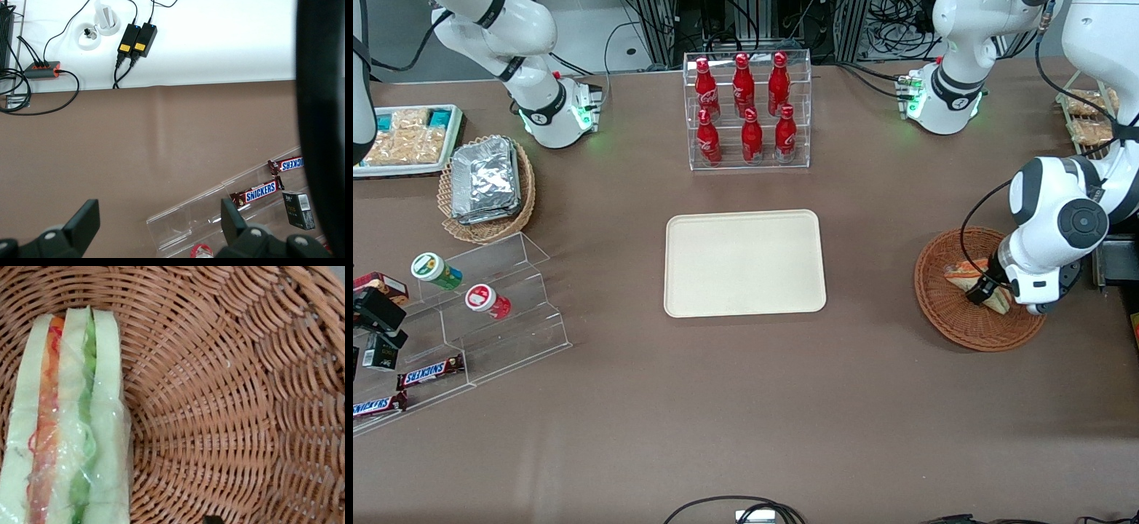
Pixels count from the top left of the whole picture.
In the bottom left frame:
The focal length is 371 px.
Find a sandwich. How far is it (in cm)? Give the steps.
Pixel: (66, 484)
Edge pixels: (3, 461), (129, 480)
Span in the image = sqrt((129 - 3)**2 + (480 - 461)**2) = 127 px
Real span ~ 5.3 cm
Distance from the camera = focal length * real span / span in the image = 371 * 5.3 / 127 = 15.5 cm
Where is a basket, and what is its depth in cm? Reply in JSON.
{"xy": [264, 359], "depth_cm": 20.9}
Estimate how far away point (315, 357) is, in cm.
18.0
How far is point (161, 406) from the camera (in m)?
0.22
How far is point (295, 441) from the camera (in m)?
0.21
